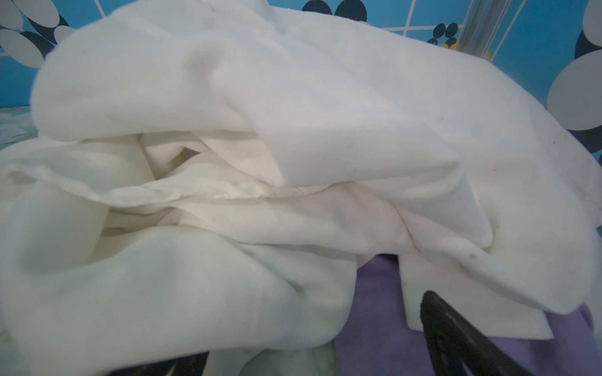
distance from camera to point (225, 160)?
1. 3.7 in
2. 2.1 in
1.
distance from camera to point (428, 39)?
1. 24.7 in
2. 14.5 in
2.
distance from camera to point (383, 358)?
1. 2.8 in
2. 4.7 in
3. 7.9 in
2.
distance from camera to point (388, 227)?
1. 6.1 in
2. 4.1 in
2.
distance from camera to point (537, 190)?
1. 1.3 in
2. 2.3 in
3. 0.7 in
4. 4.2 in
4.
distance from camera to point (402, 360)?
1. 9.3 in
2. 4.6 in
2.
